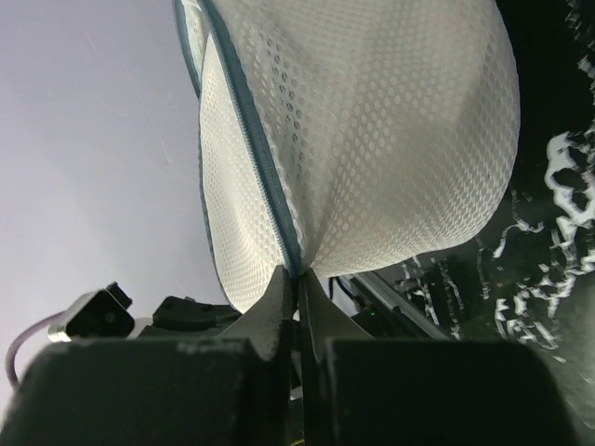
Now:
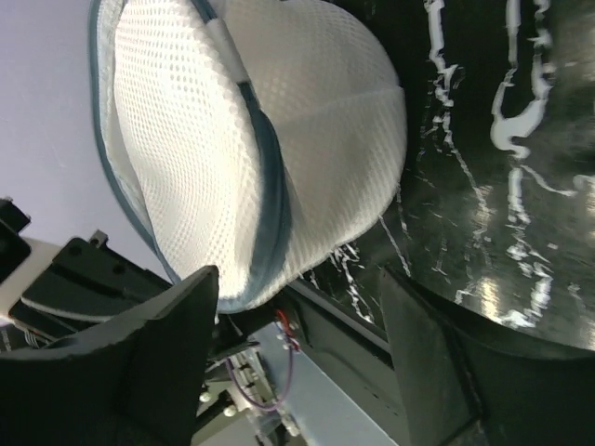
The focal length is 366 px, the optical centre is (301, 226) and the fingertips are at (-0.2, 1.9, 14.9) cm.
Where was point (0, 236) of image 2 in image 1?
[111, 309]
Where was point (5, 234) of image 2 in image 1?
[115, 308]
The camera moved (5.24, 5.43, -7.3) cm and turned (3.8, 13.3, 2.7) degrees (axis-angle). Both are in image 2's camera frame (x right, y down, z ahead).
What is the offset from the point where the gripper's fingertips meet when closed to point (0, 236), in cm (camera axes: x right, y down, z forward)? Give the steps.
In image 1: (111, 309)
Lens distortion: small
With the camera's turn undone = (111, 309) rotated by (-3.8, -13.3, -2.7) degrees = (-14, 365)
Parallax in y = 365 − 236 = 129 px
Pixels from centre = 365 − 226 = 139 px
Depth = (focal length × move down − pixels from centre × move ahead) ÷ parallax = (366 × 5.43 − 139 × (-7.3)) ÷ 129 = (1987.38 − (-1014.7)) ÷ 129 = 3002.08 ÷ 129 = 23.3 cm
Right of the camera ≈ -19.5 cm
Down from the camera ≈ 0.6 cm
Offset = (right, down, depth) − fingertips = (-19.5, 0.6, 23.3) − (-0.2, 1.9, 14.9) = (-19.3, -1.3, 8.4) cm
Between the fingers? no
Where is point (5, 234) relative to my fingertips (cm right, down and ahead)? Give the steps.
In image 1: (115, 308)
Lens distortion: small
With the camera's turn undone = (115, 308) rotated by (-3.8, -13.3, -2.7) degrees = (-8, 363)
Parallax in y = 363 − 234 = 129 px
Pixels from centre = 363 − 226 = 137 px
Depth = (focal length × move down − pixels from centre × move ahead) ÷ parallax = (366 × 5.43 − 137 × (-7.3)) ÷ 129 = (1987.38 − (-1000.1)) ÷ 129 = 2987.48 ÷ 129 = 23.2 cm
Right of the camera ≈ -19.1 cm
Down from the camera ≈ 0.5 cm
Offset = (right, down, depth) − fingertips = (-19.1, 0.5, 23.2) − (-0.2, 1.9, 14.9) = (-18.9, -1.4, 8.3) cm
Between the fingers? no
